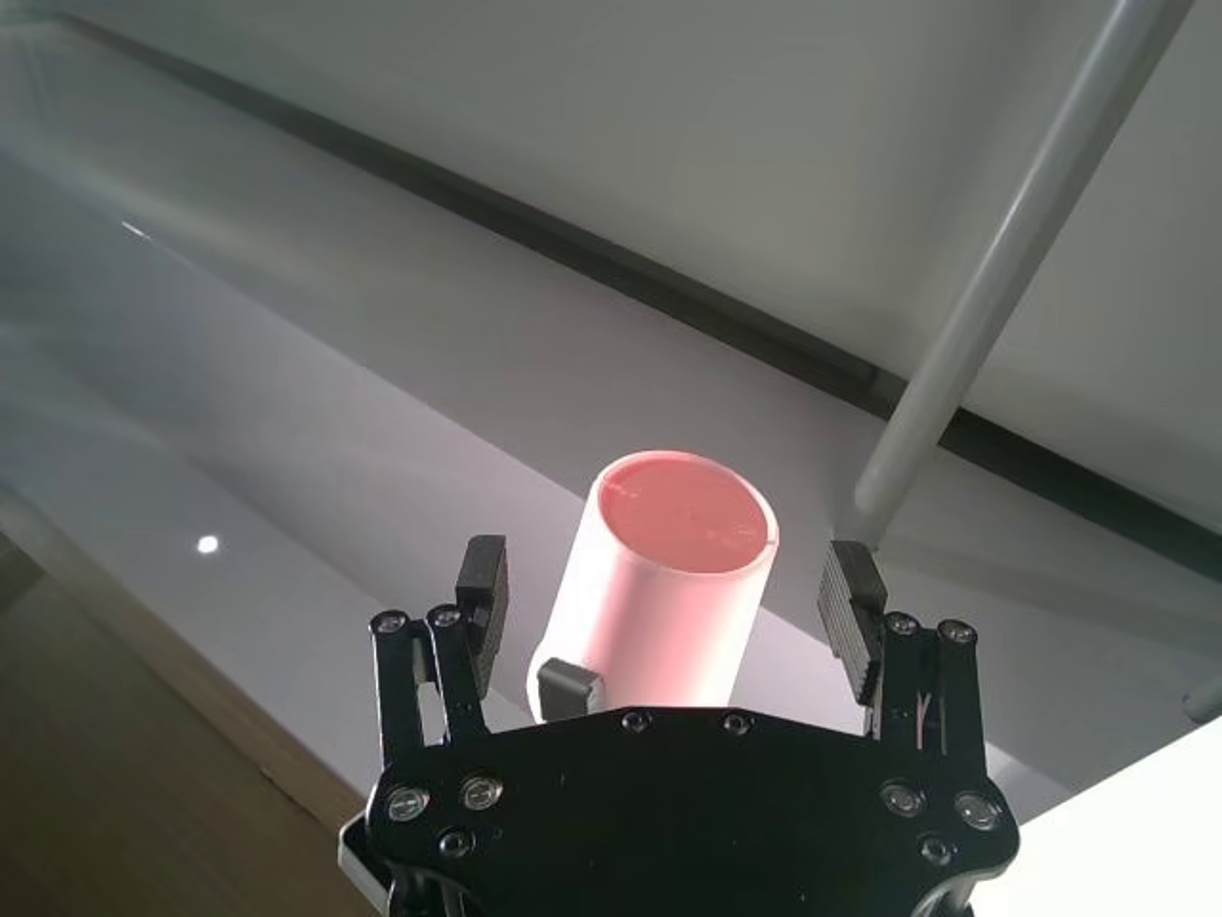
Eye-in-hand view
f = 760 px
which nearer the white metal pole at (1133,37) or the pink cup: the pink cup
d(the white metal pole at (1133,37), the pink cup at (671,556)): 19.6in
